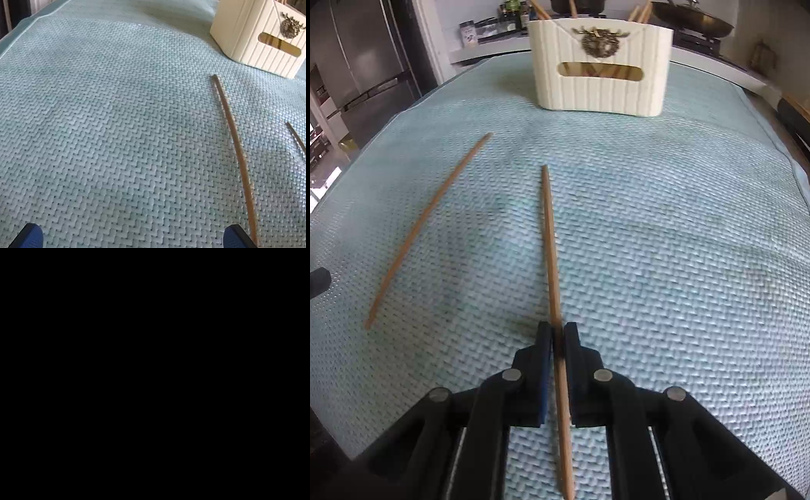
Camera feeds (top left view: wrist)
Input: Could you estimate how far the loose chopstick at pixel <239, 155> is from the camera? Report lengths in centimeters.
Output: 19.5 cm
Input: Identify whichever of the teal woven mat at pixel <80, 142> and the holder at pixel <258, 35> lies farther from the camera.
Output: The holder
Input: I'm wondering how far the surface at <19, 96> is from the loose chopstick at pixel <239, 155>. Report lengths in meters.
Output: 0.230 m
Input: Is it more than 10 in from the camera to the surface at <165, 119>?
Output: No
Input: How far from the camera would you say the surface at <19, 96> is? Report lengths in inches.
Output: 7.9 in
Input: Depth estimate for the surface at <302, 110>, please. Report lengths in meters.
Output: 0.294 m
